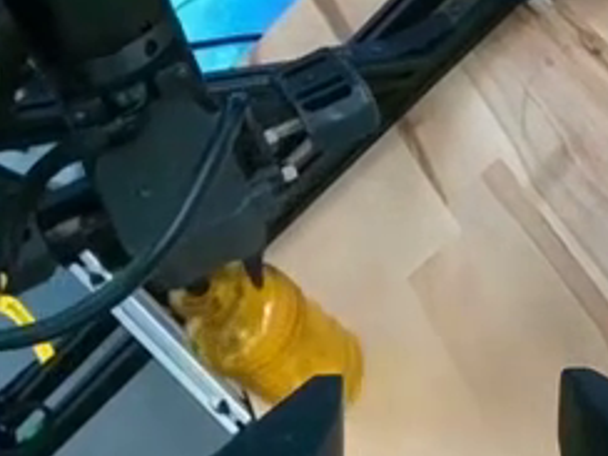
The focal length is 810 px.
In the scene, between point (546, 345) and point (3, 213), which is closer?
point (3, 213)

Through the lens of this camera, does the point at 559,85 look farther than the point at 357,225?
No

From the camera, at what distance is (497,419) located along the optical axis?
1.347 ft

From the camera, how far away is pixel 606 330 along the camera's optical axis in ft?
1.272

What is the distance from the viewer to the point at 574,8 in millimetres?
478

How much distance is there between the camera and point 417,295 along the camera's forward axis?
478 mm

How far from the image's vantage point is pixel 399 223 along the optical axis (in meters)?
0.510

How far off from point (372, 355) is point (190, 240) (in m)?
0.214

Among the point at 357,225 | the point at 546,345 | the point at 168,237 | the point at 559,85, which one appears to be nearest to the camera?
the point at 168,237

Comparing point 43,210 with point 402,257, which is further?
point 402,257

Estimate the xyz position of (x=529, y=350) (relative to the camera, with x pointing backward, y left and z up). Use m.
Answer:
(-0.413, -0.119, -0.064)

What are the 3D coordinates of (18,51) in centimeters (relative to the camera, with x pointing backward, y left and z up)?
(-27.8, 9.3, 5.8)

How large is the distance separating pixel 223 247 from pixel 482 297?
19.3 centimetres

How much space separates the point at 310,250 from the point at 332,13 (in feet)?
0.661

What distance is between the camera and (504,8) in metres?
0.508

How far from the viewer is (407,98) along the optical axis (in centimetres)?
53.8

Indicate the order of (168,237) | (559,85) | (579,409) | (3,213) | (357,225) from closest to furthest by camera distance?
(579,409), (168,237), (3,213), (559,85), (357,225)

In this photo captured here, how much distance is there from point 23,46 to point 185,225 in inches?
3.15

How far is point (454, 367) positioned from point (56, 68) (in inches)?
10.20

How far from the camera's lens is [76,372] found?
0.673 meters

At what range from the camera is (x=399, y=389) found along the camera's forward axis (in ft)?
1.510

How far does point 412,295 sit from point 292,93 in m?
0.173

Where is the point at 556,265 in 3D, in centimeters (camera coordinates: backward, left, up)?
(-42.1, -13.6, -2.0)
